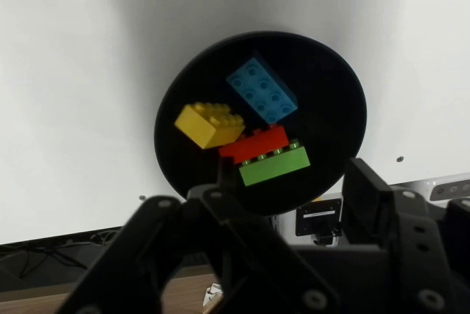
Query: Ignore everything else; how wide is the blue block at column 263, row 91? In cm, please. No need to be exact. Return JSON.
Result: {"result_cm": 3}
Query: The blue block at column 263, row 91: how long? In cm, please. No need to be exact. Return JSON.
Result: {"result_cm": 6}
Query: How much distance separates the camera from the blue block at column 263, row 91? In cm, please. No need to be exact. Return JSON.
Result: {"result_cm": 26}
